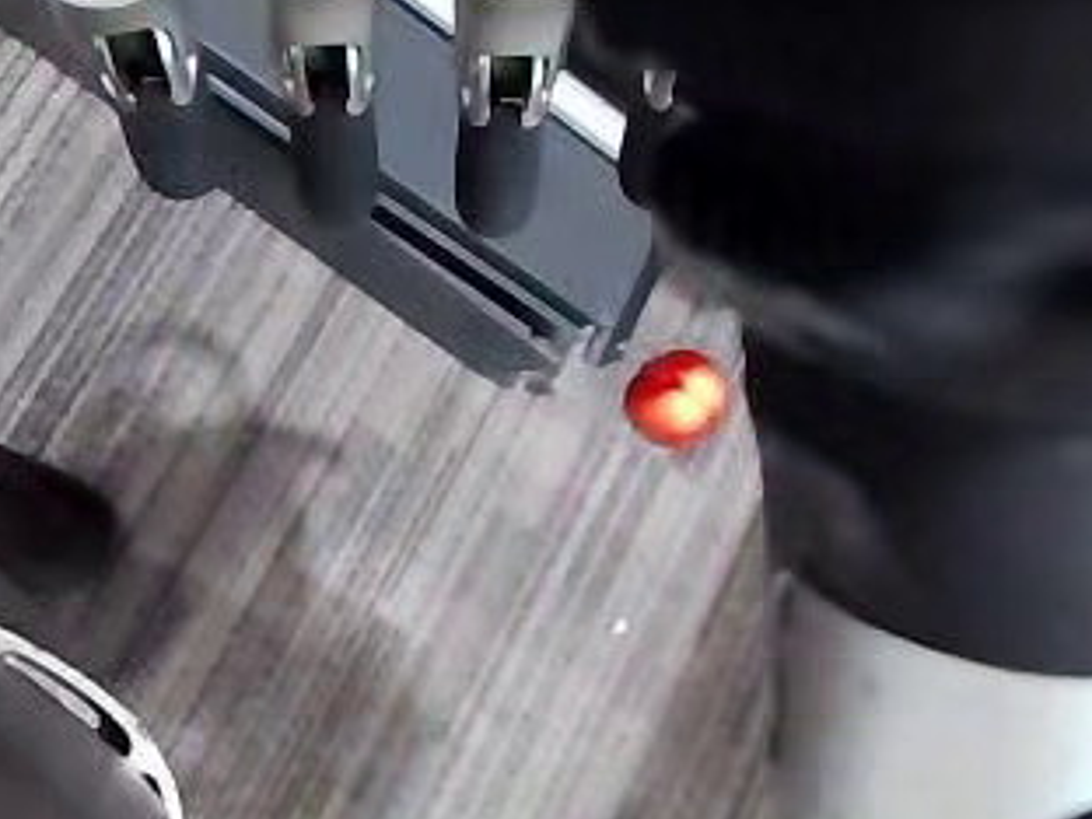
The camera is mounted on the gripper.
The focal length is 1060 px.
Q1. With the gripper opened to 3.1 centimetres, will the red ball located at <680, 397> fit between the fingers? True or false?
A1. False

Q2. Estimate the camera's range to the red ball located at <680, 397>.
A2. Estimated at 0.626 metres.

